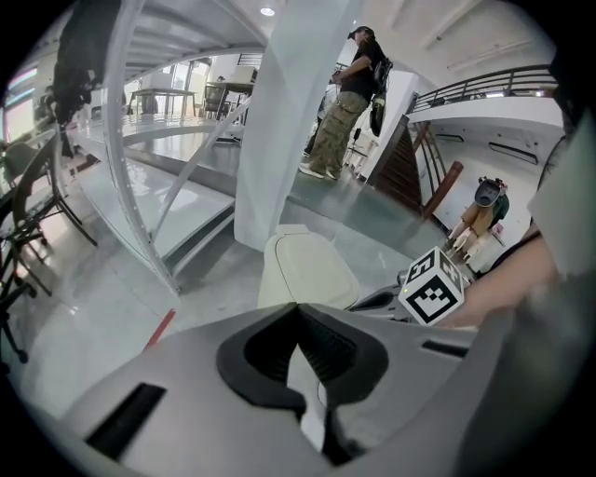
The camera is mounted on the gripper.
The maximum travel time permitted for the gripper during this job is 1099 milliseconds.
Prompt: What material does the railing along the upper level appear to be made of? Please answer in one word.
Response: Metal

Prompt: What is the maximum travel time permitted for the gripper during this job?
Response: The maximum permitted travel time is 1099 milliseconds.

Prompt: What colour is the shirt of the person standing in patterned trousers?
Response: The shirt of that person is black.

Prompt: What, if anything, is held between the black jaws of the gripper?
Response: A thin, pale object is visible between the jaws, but it is unclear whether the gripper is holding it.

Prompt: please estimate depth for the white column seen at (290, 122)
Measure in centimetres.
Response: 41.7 cm

